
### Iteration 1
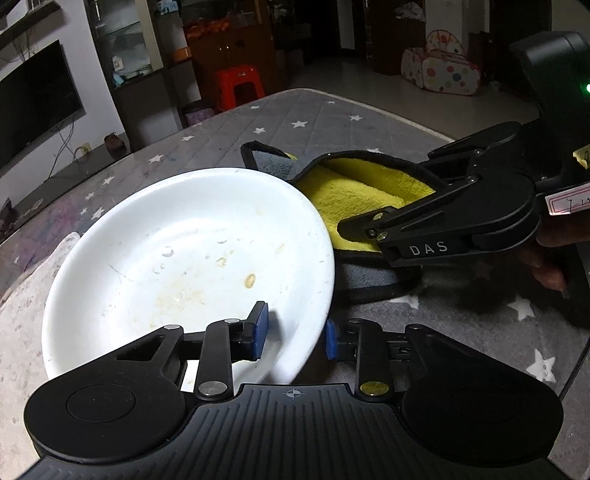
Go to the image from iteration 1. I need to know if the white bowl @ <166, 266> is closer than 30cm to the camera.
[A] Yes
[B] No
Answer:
A
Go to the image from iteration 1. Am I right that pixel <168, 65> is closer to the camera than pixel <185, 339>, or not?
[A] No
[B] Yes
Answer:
A

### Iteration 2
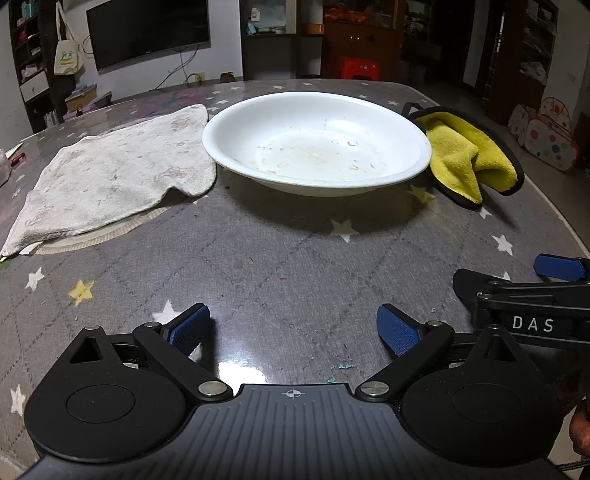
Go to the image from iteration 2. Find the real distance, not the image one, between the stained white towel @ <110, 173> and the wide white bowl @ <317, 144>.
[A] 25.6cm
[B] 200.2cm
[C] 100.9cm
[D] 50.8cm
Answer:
A
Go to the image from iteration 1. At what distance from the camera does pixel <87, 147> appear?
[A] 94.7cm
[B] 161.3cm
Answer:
B
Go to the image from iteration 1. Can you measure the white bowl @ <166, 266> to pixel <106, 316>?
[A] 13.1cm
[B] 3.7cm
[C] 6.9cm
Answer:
C
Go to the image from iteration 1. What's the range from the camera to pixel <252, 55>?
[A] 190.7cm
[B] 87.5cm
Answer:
A
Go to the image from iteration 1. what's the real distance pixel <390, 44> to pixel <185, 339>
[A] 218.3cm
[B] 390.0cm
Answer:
B
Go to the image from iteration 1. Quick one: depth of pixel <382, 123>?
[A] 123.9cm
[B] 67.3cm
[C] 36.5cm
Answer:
C
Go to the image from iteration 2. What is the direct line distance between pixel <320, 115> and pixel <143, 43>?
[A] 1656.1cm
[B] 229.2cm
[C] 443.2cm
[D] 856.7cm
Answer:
B
